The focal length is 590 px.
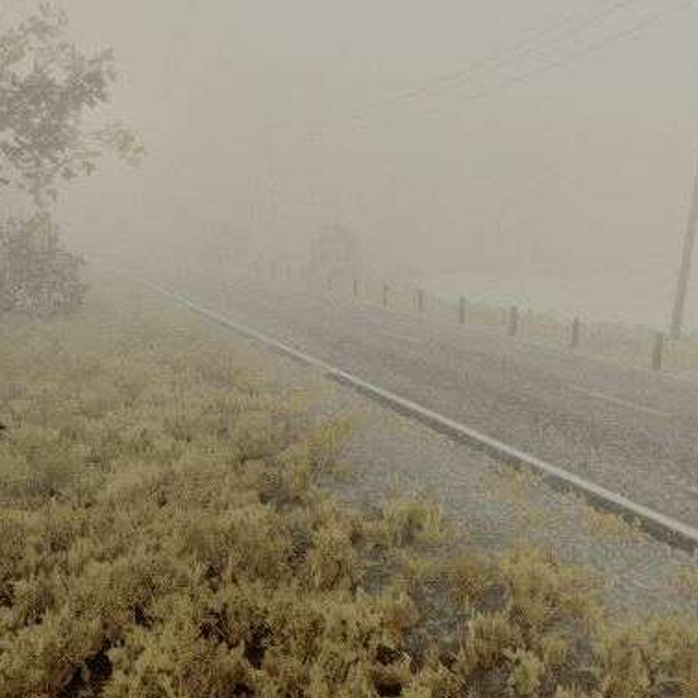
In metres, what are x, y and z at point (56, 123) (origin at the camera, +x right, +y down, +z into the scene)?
(-6.68, -5.19, 13.36)

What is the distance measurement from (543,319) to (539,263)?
3483 cm

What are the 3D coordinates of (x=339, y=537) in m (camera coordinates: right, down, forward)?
(-0.10, 2.02, 6.47)

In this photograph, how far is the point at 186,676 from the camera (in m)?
4.62

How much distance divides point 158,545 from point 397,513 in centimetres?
267

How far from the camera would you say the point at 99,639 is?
208 inches

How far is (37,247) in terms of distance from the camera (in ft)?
61.9

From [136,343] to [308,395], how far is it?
20.0ft

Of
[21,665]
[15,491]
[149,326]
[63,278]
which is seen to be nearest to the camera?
[21,665]

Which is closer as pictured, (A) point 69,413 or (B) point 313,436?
(B) point 313,436

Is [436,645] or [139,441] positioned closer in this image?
[436,645]

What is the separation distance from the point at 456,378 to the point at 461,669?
849 centimetres

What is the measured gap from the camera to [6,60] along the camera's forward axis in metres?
13.1

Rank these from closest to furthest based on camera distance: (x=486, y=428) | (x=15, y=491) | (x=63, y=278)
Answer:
(x=15, y=491) → (x=486, y=428) → (x=63, y=278)

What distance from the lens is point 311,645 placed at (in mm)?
5081

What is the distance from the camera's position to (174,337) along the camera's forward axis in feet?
58.3

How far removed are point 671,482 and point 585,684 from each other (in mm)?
4230

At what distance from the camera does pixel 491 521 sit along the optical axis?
24.3 feet
